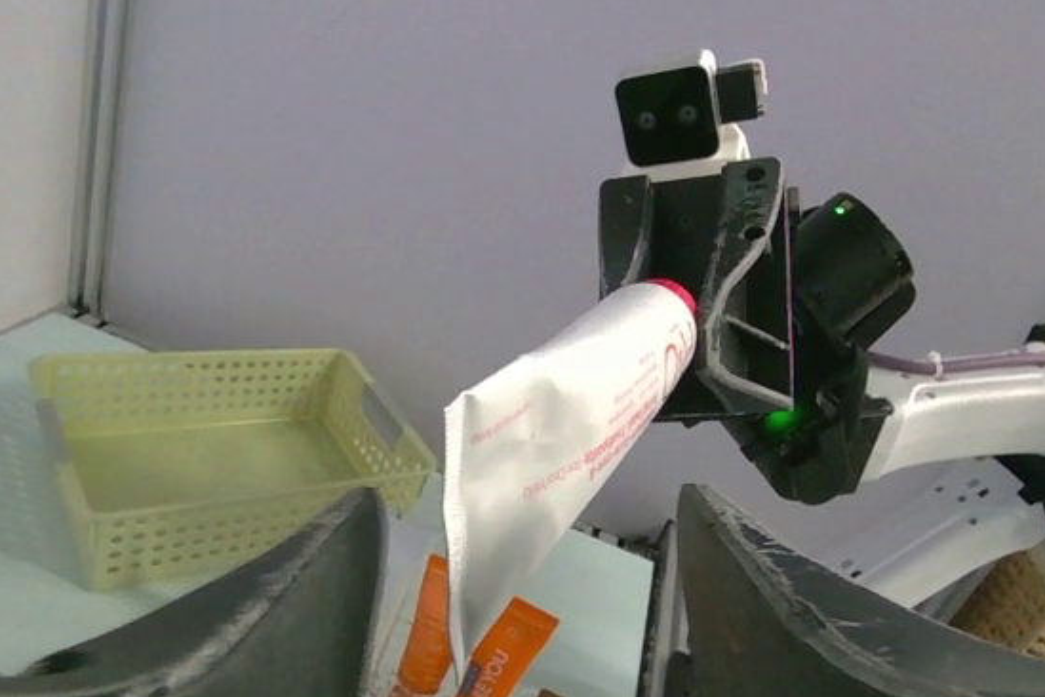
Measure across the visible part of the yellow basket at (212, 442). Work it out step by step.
True size ~ 29.7 cm
Edges: (58, 476), (399, 417)
Size in pixels = sqrt((399 - 58)**2 + (476 - 417)**2) = 346 px
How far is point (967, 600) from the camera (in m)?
0.894
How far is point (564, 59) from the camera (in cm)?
76.2
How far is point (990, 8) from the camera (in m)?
0.661
